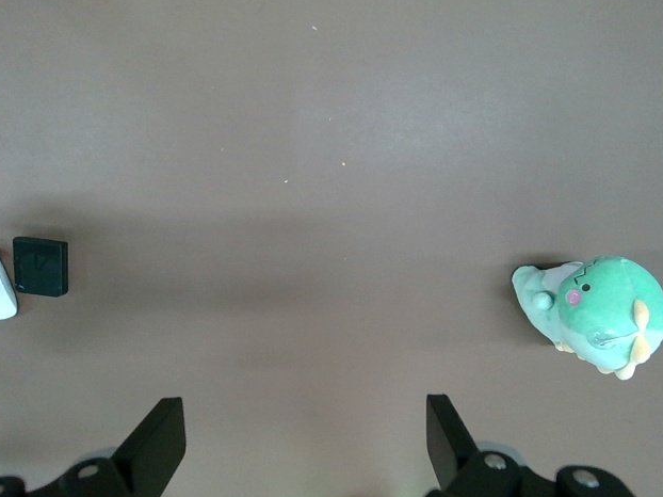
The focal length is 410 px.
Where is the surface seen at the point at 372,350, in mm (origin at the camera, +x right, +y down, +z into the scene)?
(62, 154, 620)

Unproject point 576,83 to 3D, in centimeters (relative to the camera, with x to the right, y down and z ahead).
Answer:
(31.9, -21.5, 53.4)

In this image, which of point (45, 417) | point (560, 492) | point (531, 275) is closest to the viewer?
point (560, 492)

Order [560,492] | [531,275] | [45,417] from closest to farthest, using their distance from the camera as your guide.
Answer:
[560,492] < [531,275] < [45,417]

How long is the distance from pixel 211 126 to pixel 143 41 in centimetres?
14.1

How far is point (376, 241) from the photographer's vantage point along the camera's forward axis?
58.8 centimetres

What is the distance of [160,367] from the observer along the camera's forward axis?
641 mm

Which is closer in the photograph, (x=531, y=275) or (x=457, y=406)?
(x=531, y=275)

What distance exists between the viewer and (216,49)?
548 millimetres

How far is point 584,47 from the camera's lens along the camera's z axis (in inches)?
20.65

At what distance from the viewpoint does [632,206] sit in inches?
22.03

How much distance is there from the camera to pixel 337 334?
61.7 centimetres

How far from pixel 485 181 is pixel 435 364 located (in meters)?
0.277

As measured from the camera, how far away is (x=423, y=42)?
534mm

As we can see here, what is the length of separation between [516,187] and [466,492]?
1.770 feet

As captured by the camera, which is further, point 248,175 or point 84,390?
point 84,390

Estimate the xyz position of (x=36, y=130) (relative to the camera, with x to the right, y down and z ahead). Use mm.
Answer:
(-416, -166, 580)

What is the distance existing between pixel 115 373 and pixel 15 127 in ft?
1.279

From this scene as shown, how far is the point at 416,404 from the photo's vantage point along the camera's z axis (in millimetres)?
634

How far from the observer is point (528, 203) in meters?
0.567

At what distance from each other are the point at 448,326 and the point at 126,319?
19.19 inches

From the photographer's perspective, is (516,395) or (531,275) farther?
(516,395)

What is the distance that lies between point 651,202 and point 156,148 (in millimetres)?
687
